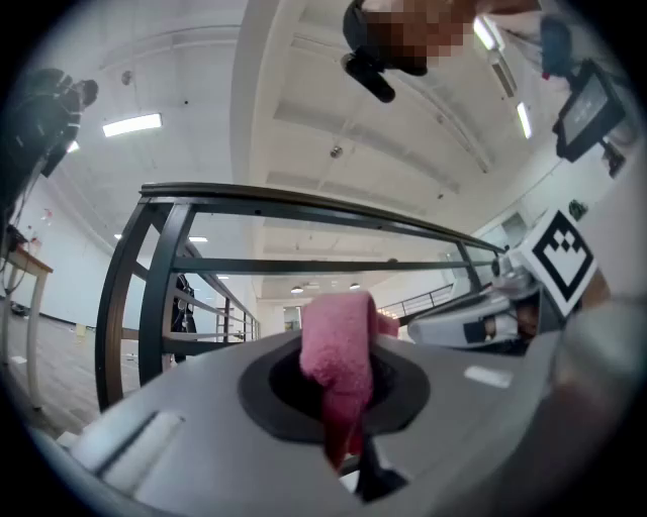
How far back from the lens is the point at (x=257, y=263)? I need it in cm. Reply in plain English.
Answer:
The camera sees the point at (x=257, y=263) at a depth of 33.5 cm.
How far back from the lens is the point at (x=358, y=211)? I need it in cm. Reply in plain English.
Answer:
The camera sees the point at (x=358, y=211) at a depth of 48.5 cm.
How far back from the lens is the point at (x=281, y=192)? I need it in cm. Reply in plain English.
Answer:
The camera sees the point at (x=281, y=192) at a depth of 41.1 cm.
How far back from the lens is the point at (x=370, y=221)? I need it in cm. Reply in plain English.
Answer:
The camera sees the point at (x=370, y=221) at a depth of 50.3 cm.
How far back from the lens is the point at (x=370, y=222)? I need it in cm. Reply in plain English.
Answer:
The camera sees the point at (x=370, y=222) at a depth of 50.6 cm.
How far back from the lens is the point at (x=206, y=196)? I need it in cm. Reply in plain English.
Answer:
The camera sees the point at (x=206, y=196) at a depth of 33.6 cm.
